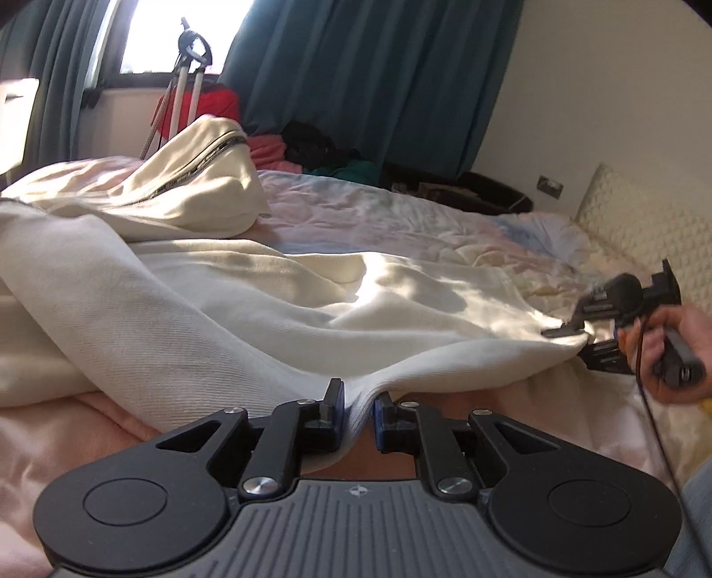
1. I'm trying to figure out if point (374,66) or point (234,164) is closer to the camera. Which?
Going with point (234,164).
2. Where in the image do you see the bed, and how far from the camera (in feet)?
(401,218), 2.0 feet
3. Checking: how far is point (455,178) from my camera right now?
Approximately 5.9 feet.
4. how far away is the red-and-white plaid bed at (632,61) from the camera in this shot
There isn't a red-and-white plaid bed in this view.
